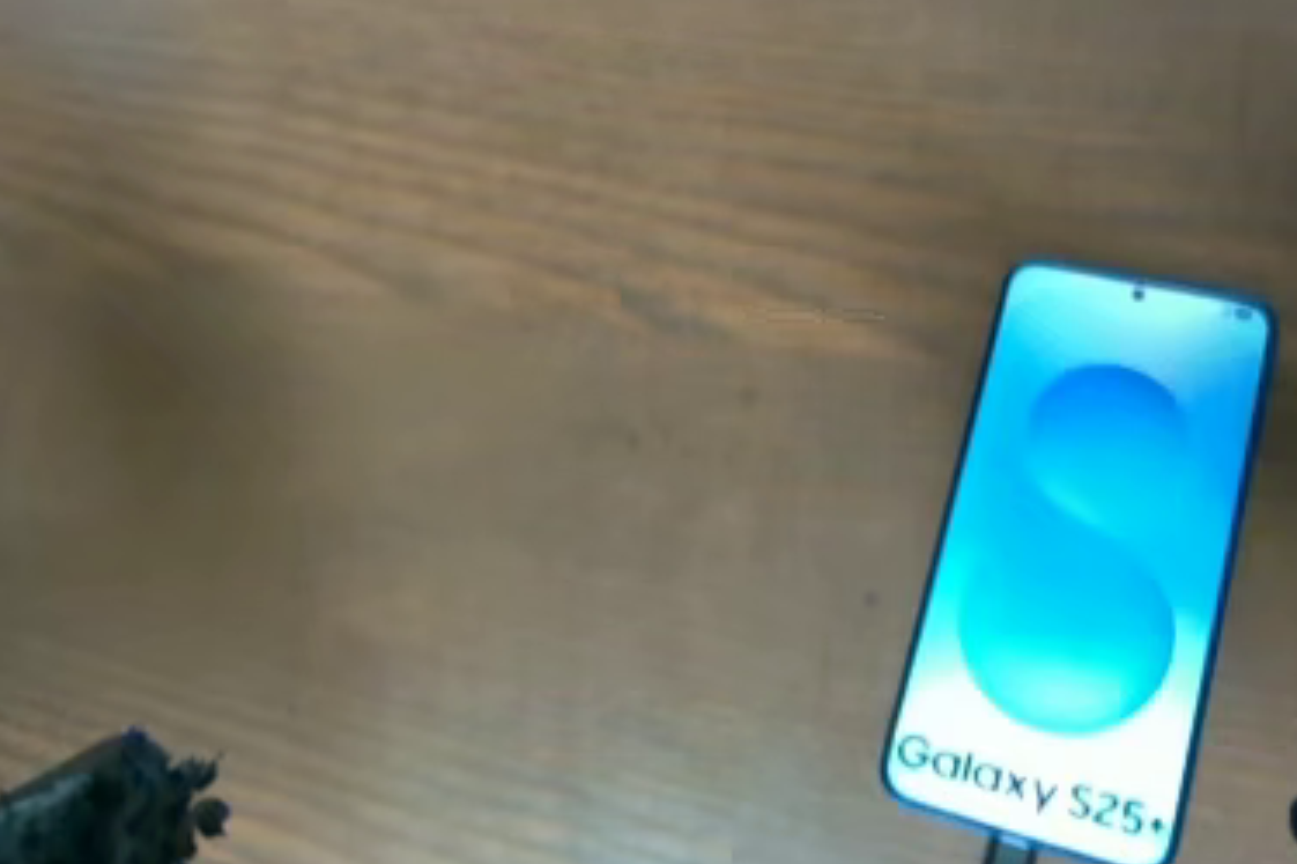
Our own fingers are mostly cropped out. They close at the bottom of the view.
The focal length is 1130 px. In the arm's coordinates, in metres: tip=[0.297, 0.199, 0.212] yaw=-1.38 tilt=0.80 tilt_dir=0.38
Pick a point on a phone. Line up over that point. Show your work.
Phone: pixel (1045, 733)
Going straight down, the gripper lands at: (881, 838)
Gap right in the picture ≈ 0.044 m
Gap up in the picture ≈ 0.026 m
Picture right, in the arm's axes = (cos(yaw), sin(yaw)) = (cos(-1.38), sin(-1.38)) = (0.190, -0.982)
Picture up, in the arm's axes = (-sin(yaw), cos(yaw)) = (0.982, 0.190)
Move = gap right * picture right + gap up * picture up = 0.044 * (0.190, -0.982) + 0.026 * (0.982, 0.190) = (0.034, -0.038) m
Goal = tip + move = (0.297, 0.199) + (0.034, -0.038) = (0.331, 0.161) m
Distance to move = sqrt(0.034^2 + (-0.038)^2) = 0.051 m
Lined up to begin with (within 0.02 m)? 0.051 >= 0.02, so no
